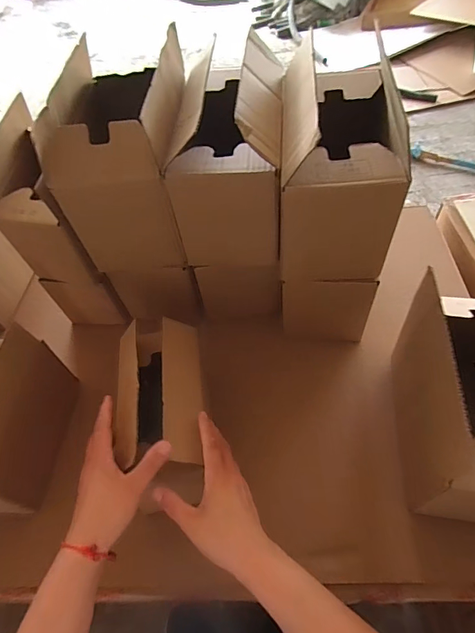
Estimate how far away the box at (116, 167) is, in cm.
53.4
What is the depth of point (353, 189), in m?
0.423
